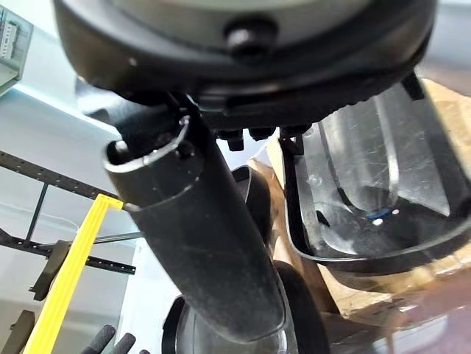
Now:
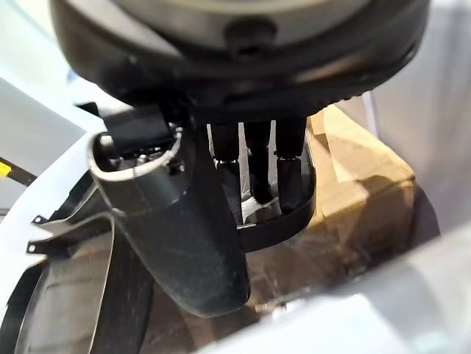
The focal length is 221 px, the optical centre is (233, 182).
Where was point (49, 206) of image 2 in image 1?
hidden
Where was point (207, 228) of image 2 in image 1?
on the gripper
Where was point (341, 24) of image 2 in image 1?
on the gripper
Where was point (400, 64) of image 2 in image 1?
on the gripper
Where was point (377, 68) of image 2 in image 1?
on the gripper
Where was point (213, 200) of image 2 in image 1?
on the gripper
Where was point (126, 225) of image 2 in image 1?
on the gripper
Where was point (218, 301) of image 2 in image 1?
on the gripper
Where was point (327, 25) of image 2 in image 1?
on the gripper
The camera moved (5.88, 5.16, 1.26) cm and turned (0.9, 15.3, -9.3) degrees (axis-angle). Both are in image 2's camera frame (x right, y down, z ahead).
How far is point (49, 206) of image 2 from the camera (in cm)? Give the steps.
Same point in image 1: hidden, so can't triangulate
Depth by eye: about 38.9 cm
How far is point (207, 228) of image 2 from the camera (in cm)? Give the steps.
Same point in image 1: it moves with the camera, so can't triangulate
Depth by eye: about 7.0 cm
